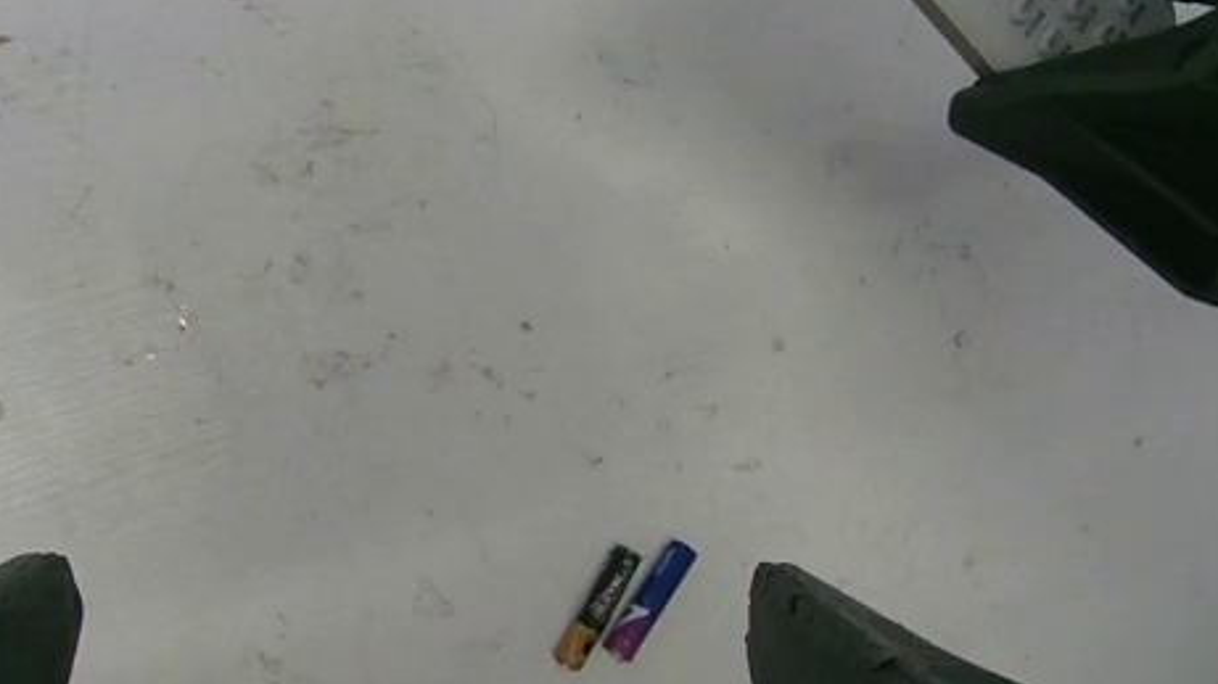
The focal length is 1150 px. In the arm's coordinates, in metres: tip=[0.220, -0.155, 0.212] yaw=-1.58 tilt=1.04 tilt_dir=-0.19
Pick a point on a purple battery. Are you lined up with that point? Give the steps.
Purple battery: at (675, 561)
Spot straight below the gripper: (232, 583)
Gap right in the picture ≈ 0.142 m
Gap up in the picture ≈ 0.008 m
Picture right, in the arm's axes = (cos(yaw), sin(yaw)) = (cos(-1.58), sin(-1.58)) = (-0.009, -1.000)
Picture up, in the arm's axes = (-sin(yaw), cos(yaw)) = (1.000, -0.009)
Move = gap right × picture right + gap up × picture up = 0.142 × (-0.009, -1.000) + 0.008 × (1.000, -0.009) = (0.007, -0.142) m
Target = tip + move = (0.220, -0.155) + (0.007, -0.142) = (0.227, -0.297) m
Distance to move = √(0.007² + (-0.142)²) = 0.142 m
Lined up (within 0.02 m)? 0.142 ≥ 0.02, so no
